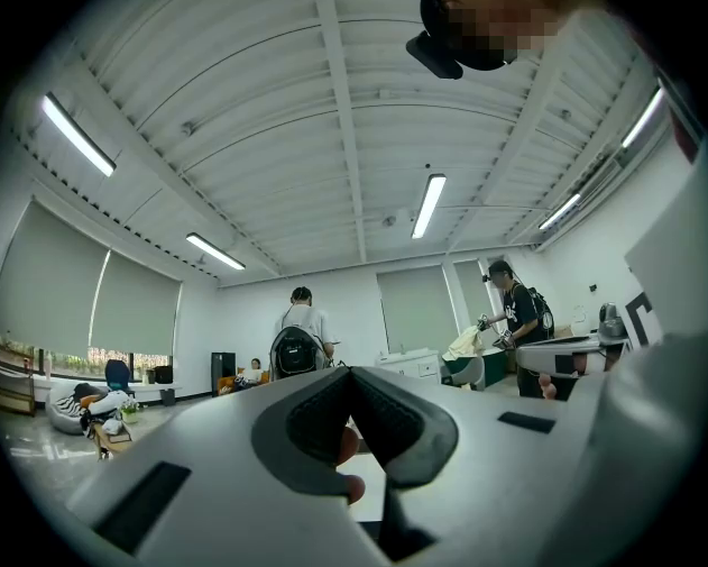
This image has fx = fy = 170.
Does the spot at (438, 357) lie farther from the camera than the spot at (419, 157)?
[A] No
[B] Yes
B
Which one is closer to the lens, the spot at (333, 191) or the spot at (490, 303), in this image?
[A] the spot at (490, 303)
[B] the spot at (333, 191)
B
By how much does the camera's distance to the spot at (350, 319) exceed its distance to the spot at (395, 140)?
[A] 114 cm
[B] 191 cm
B
For the log: distance between the spot at (350, 319) and the spot at (247, 236)?
[A] 463 cm
[B] 232 cm
B
depth from camera for the spot at (247, 236)
[A] 396 cm
[B] 137 cm
[C] 233 cm
C
